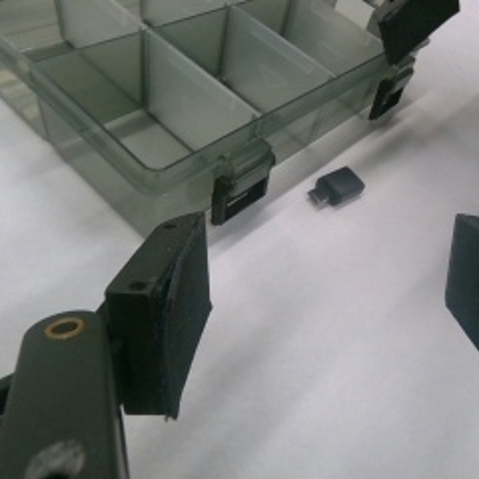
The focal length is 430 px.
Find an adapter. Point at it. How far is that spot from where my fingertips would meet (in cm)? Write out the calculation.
Where the fingertips would meet: pixel (324, 247), depth: about 11.2 cm
Adapter: pixel (338, 184), depth: about 19.7 cm
Ahead = object depth - fingertip depth = 19.7 - 11.2 = 8.5 cm
Right of the fingertips: about 1.4 cm
Down from the fingertips: about -2.7 cm
Distance = sqrt(ahead^2 + right^2 + down^2) = sqrt(8.5^2 + 1.4^2 + (-2.7)^2) = 9.0 cm
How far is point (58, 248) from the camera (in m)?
0.153
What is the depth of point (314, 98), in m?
0.179
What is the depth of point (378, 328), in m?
0.167
